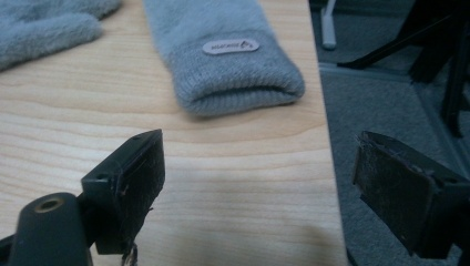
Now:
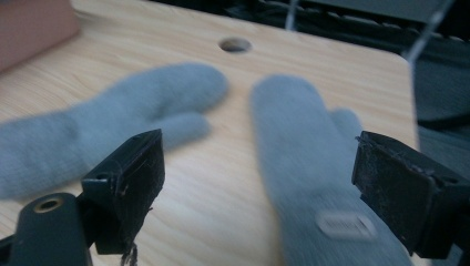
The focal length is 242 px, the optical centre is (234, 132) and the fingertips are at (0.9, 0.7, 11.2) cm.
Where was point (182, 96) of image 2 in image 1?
[63, 2]
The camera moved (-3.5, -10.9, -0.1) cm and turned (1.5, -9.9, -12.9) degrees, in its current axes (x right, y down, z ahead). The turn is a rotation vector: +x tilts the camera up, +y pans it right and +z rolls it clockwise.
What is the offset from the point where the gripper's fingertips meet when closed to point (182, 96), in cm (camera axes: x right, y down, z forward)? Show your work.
Match in image 1: (63, 2)
Lens distortion: small
With the camera's turn undone = (63, 2) rotated by (-1.5, 9.9, 12.9) degrees = (149, -6)
Shift in y = -6 − 96 = -102 px
Pixels from centre = -6 − 132 = -138 px
Depth = (focal length × move down − pixels from centre × move ahead) / shift = (242 × (-10.9) − (-138) × (-0.1)) / (-102) = (-2637.8 − 13.8) / (-102) = -2651.6 / (-102) = 26.0 cm
Right of the camera = (x − centre x) × depth / focal length = (182 − 234) × 26.0 / 242 = -5.6 cm
Down from the camera = (y − centre y) × depth / focal length = (96 − 132) × 26.0 / 242 = -3.9 cm
From the fingertips = (right, down, depth) − fingertips = (-5.6, -3.9, 26.0) − (0.9, 0.7, 11.2) = (-6.5, -4.6, 14.8) cm
Would the fingertips close on that exact spot? no
